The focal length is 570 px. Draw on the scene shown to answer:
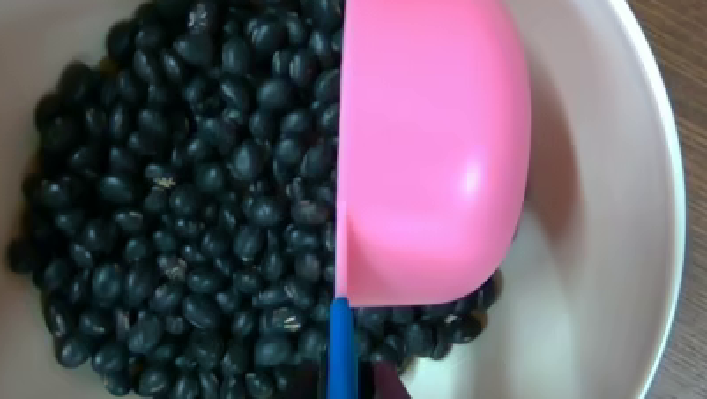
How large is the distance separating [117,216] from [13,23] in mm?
55

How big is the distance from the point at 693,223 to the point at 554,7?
0.14m

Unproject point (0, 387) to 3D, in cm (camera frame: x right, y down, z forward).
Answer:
(-8.5, 4.5, 13.7)

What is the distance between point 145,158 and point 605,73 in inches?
4.72

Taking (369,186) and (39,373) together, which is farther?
(39,373)

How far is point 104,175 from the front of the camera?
15.6 centimetres

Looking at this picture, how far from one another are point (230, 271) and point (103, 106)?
58mm

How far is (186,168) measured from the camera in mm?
164

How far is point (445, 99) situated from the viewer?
0.348 ft

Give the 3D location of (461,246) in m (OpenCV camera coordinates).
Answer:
(0.020, 0.009, 0.110)

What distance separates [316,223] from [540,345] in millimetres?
68

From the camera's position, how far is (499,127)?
10.7 centimetres

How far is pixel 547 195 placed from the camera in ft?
0.51

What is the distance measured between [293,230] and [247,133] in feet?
0.10

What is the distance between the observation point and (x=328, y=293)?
0.547 feet

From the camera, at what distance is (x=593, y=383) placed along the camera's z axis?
12.6 centimetres

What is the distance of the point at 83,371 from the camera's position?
0.16m

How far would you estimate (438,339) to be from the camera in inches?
6.70

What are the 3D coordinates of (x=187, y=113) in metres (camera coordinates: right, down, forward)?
(-0.047, -0.024, 0.161)

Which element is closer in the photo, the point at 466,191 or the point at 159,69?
the point at 466,191
